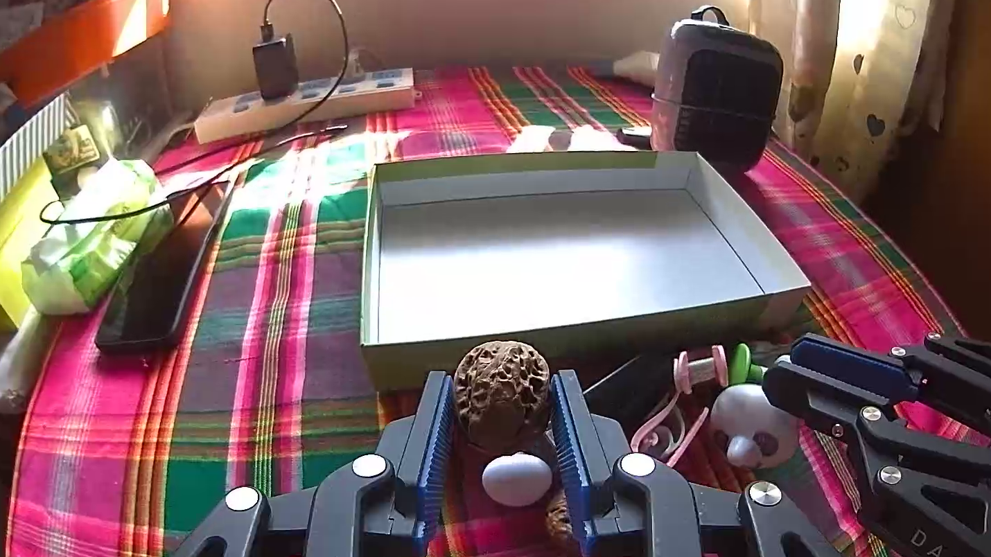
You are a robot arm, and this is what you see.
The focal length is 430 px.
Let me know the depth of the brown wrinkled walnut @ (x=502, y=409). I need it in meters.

Approximately 0.10m

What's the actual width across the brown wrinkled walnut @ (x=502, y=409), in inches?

Approximately 1in

